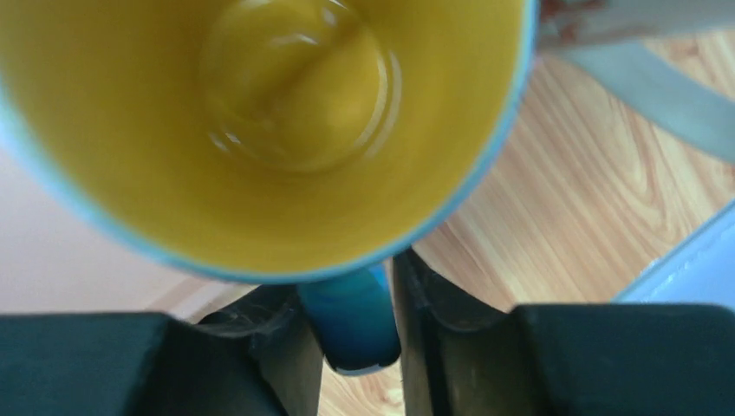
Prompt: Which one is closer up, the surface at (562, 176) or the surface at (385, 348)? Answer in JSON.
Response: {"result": "surface at (385, 348)"}

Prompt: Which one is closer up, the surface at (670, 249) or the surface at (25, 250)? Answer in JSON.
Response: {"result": "surface at (25, 250)"}

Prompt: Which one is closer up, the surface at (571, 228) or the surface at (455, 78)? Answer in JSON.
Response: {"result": "surface at (455, 78)"}

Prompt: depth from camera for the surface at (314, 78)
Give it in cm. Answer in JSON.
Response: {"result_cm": 15.7}

